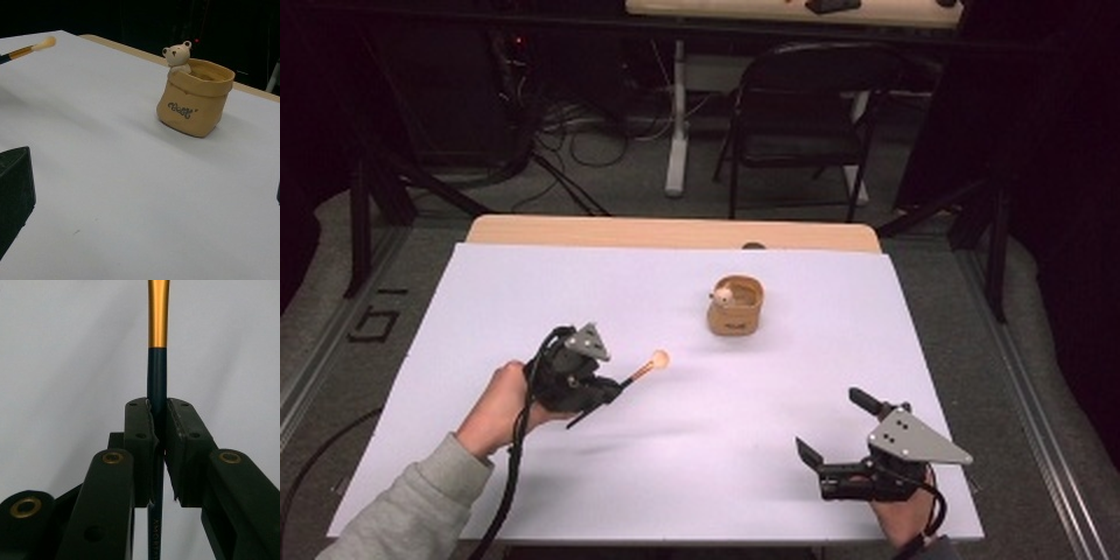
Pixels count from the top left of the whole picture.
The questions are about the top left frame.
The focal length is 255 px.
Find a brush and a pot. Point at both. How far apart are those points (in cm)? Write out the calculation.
Brush: at (12, 54), depth ≈ 26.7 cm
Pot: at (194, 97), depth ≈ 29.1 cm
Offset across the image ≈ 20.2 cm
Depth offset = 29.1 − 26.7 = 2.4 cm
Straight-line distance = √(offset across the image² + depth offset²) = √(20.2² + 2.4²) = 20.3 cm
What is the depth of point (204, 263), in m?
0.188
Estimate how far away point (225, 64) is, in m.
2.031
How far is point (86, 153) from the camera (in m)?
0.281
